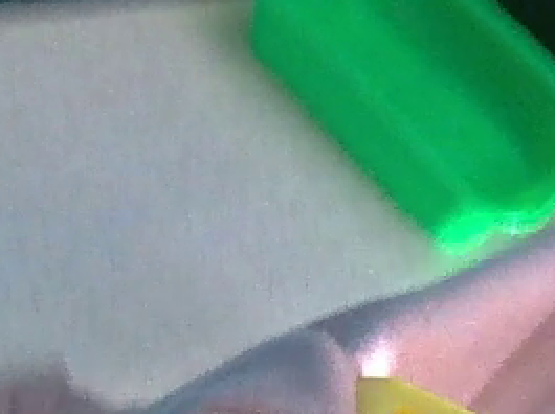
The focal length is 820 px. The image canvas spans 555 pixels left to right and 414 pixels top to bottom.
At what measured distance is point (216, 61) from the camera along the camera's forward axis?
0.798m

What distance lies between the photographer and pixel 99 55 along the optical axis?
743 mm

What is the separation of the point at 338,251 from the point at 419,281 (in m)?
0.081

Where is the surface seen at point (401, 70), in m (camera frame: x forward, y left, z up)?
(0.898, -0.139, 0.154)

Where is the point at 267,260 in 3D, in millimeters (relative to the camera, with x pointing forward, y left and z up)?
(680, 7, -42)

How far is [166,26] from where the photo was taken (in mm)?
800

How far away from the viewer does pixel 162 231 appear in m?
0.658

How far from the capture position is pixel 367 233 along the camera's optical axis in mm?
742

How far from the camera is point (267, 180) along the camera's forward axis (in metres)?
0.731

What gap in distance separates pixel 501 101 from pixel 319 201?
28.0 centimetres

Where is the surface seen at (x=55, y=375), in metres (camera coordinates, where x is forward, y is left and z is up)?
(0.560, 0.145, -0.109)

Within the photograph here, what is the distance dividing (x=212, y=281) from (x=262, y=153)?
0.493 feet

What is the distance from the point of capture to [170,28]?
2.628 feet

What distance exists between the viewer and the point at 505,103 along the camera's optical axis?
88.6cm

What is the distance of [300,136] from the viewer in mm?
780

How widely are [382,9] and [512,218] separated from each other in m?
0.337
